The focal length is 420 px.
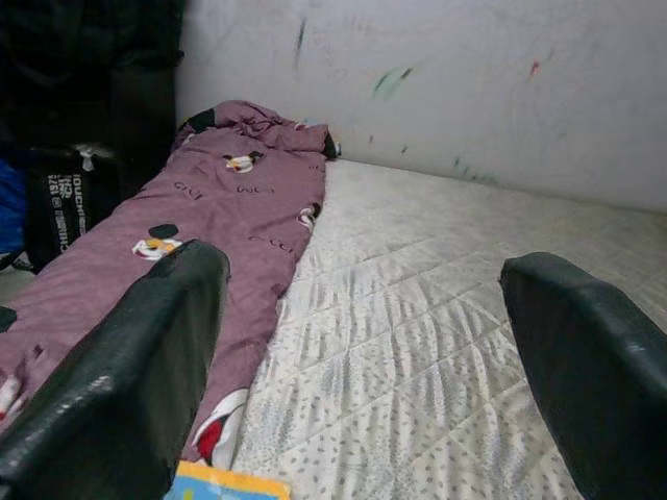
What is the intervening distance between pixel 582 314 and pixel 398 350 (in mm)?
630

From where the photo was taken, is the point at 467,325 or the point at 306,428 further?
the point at 467,325

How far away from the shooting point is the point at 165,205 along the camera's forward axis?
945mm

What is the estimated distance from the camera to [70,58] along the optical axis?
3.226ft

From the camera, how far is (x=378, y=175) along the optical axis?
54.39 inches

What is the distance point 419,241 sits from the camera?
1.026 metres

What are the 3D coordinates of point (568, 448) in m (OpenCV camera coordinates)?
(0.043, 0.037, 0.077)

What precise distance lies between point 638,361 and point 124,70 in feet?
3.983

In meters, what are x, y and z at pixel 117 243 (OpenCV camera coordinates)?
(-0.410, -0.001, 0.804)

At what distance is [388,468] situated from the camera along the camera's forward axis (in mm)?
500

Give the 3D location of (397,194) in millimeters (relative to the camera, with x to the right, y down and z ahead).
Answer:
(190, -148, 1271)

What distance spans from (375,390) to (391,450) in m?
0.094

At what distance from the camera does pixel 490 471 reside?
0.518 metres

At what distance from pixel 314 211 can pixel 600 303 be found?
971 millimetres

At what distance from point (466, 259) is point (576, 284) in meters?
0.938

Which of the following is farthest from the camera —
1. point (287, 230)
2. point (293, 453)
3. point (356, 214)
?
point (356, 214)

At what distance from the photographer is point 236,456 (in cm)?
48.4

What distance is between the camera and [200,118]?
1374 millimetres

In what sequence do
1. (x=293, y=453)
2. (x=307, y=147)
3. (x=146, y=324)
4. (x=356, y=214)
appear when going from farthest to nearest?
1. (x=307, y=147)
2. (x=356, y=214)
3. (x=293, y=453)
4. (x=146, y=324)

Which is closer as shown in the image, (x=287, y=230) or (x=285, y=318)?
(x=285, y=318)

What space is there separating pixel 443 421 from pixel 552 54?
1.210 m

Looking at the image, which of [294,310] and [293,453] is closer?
[293,453]

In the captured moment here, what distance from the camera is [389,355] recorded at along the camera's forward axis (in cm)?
66.4
